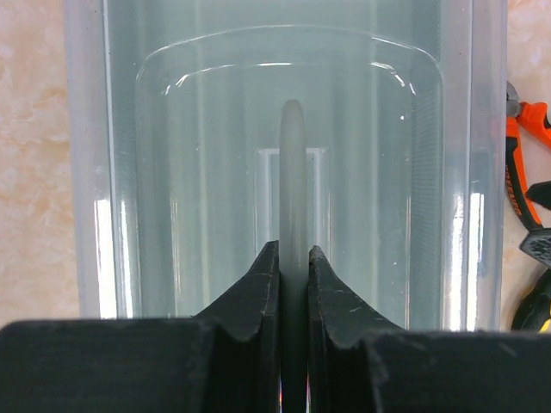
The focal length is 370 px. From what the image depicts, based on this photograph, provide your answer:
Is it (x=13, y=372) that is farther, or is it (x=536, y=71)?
(x=536, y=71)

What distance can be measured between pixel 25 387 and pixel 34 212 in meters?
0.405

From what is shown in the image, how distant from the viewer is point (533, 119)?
33.6cm

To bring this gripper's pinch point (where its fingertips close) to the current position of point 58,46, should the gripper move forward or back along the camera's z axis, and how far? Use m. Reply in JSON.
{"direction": "forward", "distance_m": 0.212}

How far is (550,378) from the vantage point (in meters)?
0.029

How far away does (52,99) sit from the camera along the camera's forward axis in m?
0.365

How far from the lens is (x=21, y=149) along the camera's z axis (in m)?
0.369

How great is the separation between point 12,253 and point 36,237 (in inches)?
1.14

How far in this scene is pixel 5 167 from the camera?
37.1 centimetres

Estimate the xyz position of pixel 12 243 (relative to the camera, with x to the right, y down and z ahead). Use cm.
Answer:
(-25.9, 3.6, 37.7)

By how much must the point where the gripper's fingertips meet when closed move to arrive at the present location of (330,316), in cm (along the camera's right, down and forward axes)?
(0.4, 0.4, -7.0)

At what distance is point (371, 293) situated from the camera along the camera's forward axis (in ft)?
0.724

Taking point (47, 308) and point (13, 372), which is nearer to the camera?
point (13, 372)

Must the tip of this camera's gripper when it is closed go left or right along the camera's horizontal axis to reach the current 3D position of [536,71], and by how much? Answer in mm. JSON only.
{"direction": "right", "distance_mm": 254}

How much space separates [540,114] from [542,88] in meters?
0.044

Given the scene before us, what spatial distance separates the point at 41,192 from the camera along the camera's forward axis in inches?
14.66

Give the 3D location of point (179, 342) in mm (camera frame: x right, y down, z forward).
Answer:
(-9, 13, 35)

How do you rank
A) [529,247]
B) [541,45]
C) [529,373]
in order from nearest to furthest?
[529,373]
[529,247]
[541,45]

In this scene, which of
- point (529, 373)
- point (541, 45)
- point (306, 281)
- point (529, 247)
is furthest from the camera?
point (541, 45)

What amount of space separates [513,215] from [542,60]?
15.7 centimetres

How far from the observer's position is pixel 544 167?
0.363 m

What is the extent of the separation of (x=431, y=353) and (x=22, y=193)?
0.430 meters

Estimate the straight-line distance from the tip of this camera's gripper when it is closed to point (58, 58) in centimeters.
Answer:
34.2

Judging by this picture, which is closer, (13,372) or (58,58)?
(13,372)

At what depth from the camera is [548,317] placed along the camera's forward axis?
1.143 ft

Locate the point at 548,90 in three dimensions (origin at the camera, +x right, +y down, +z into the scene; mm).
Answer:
(275, -116, 357)

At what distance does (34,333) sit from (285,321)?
8.1 cm
